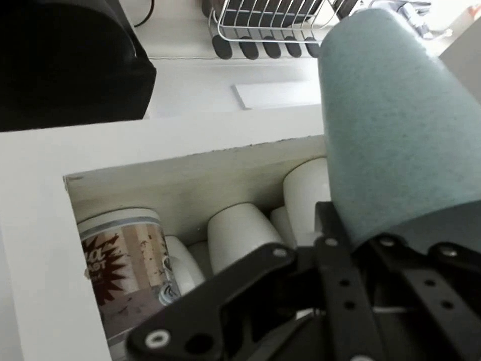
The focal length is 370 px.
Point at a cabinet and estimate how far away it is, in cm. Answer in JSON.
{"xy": [149, 142], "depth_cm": 28.3}
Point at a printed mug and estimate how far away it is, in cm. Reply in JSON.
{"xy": [125, 265], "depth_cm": 31.0}
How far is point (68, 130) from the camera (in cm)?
25.9
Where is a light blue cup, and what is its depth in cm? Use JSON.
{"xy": [415, 141], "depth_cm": 12.9}
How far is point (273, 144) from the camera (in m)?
0.34
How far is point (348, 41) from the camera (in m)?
0.18
